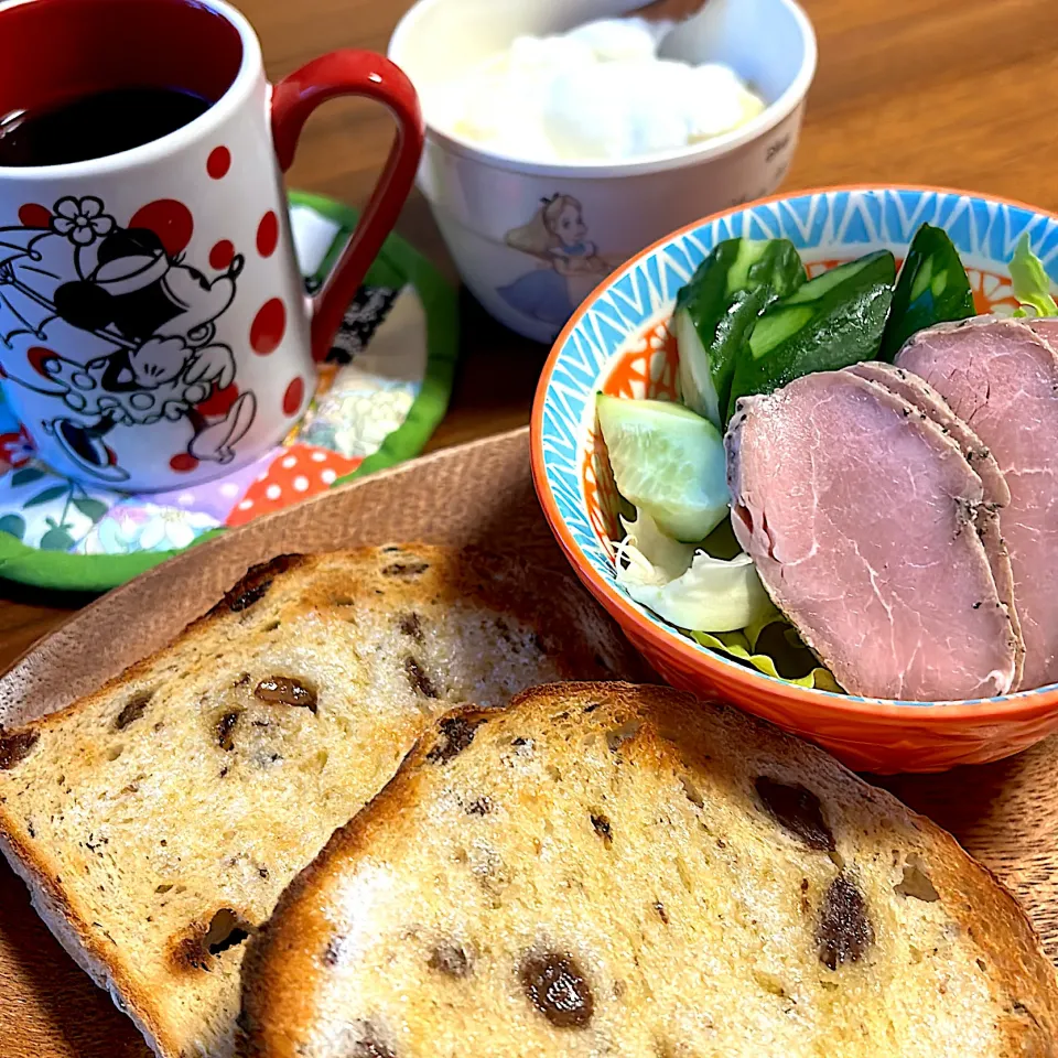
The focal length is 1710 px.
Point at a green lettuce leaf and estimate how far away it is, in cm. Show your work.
Pixel: (772, 651)
Edge pixels: (684, 632), (843, 691)
Span in pixels = sqrt((843 - 684)^2 + (691 - 632)^2) = 170 px
True span: about 3.3 cm
Depth = focal length * true span / span in pixels = 1710 * 3.3 / 170 = 33.2 cm
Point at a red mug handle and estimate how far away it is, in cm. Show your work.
Pixel: (389, 183)
Edge pixels: (321, 359), (354, 51)
Span in pixels = sqrt((354 - 321)^2 + (359 - 51)^2) = 310 px
True span: about 7.0 cm
Depth = focal length * true span / span in pixels = 1710 * 7.0 / 310 = 38.6 cm
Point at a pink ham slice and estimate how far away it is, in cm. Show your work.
Pixel: (980, 466)
Edge pixels: (900, 367), (1019, 680)
Span in pixels = sqrt((1019 - 900)^2 + (680 - 367)^2) = 335 px
True span: about 6.3 cm
Depth = focal length * true span / span in pixels = 1710 * 6.3 / 335 = 32.2 cm
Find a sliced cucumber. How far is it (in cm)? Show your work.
Pixel: (726, 314)
Edge pixels: (687, 405), (762, 241)
Span in pixels = sqrt((762 - 687)^2 + (405 - 241)^2) = 180 px
True span: about 3.7 cm
Depth = focal length * true span / span in pixels = 1710 * 3.7 / 180 = 35.1 cm
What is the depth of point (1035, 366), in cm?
32.9
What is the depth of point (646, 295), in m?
0.365
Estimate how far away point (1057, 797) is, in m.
0.342
